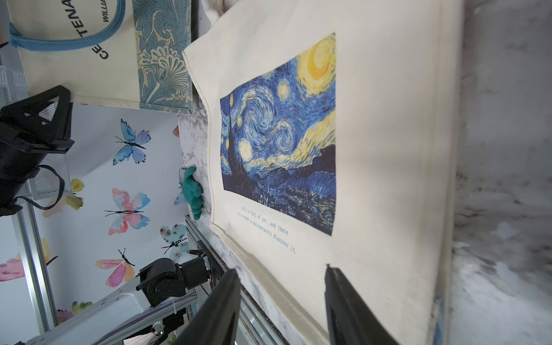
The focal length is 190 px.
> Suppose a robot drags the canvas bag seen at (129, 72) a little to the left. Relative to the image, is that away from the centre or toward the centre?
away from the centre
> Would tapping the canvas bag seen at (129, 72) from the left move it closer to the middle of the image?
yes
